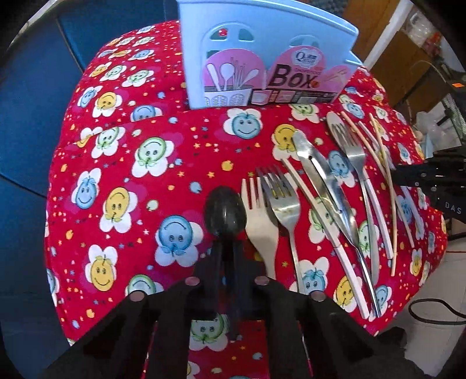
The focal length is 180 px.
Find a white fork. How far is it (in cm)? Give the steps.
Position in the image: (261, 229)
Endpoints: (245, 230), (277, 226)
Size in the image = √((277 - 245)² + (230 - 226)²) = 32 px
Real size ≈ 2.4 cm
Depth = focal length × real size / size in the image = 180 × 2.4 / 32 = 13.5 cm
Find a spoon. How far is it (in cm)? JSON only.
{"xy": [227, 70], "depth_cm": 11.5}
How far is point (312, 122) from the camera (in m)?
0.16
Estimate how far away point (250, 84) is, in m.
0.13
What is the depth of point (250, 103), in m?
0.16
